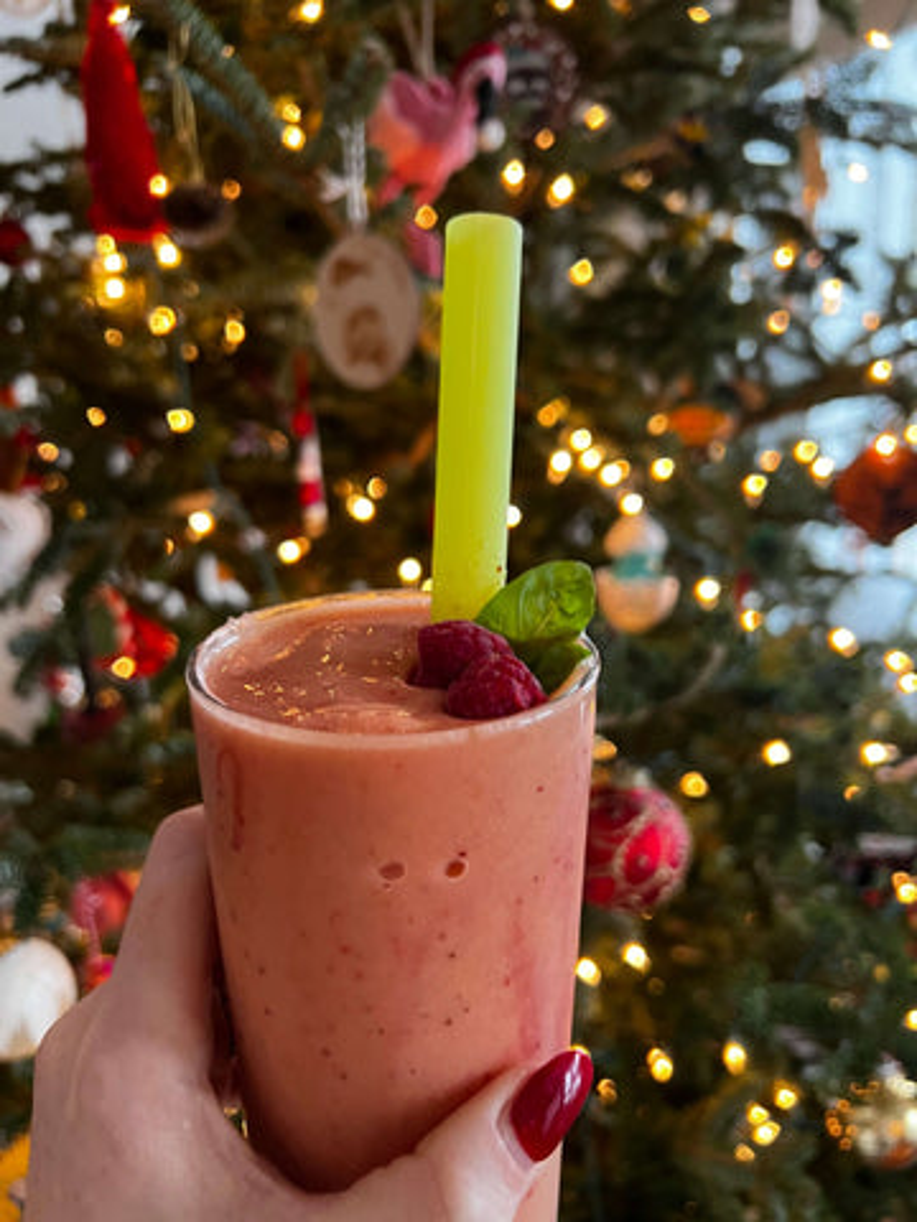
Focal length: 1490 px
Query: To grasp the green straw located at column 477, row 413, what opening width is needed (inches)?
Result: 0.6
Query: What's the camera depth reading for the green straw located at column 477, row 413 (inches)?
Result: 12.6
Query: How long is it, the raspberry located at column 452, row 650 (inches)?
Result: 0.8
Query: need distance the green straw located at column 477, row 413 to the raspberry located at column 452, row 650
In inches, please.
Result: 2.0
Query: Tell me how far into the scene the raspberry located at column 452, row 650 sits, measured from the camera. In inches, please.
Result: 12.4
